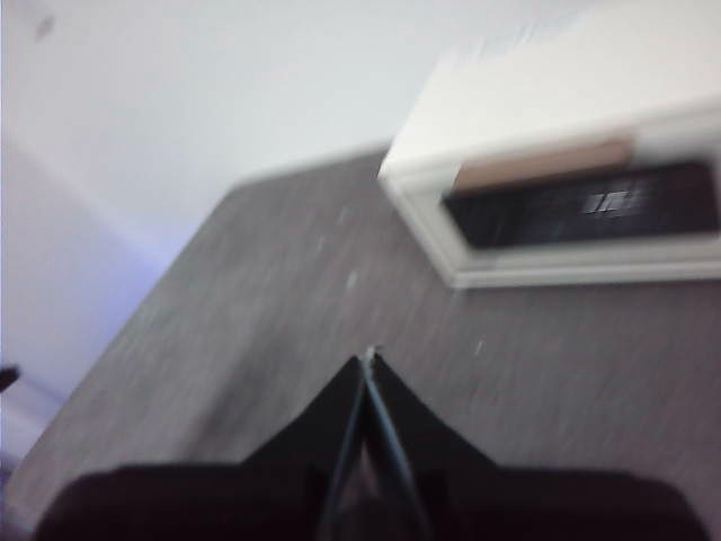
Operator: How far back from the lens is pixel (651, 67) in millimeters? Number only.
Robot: 365
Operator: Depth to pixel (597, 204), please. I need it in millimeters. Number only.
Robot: 428
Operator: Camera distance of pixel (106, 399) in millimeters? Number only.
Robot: 826
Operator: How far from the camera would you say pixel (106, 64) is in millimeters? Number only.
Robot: 994
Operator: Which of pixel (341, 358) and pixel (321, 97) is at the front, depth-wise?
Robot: pixel (341, 358)
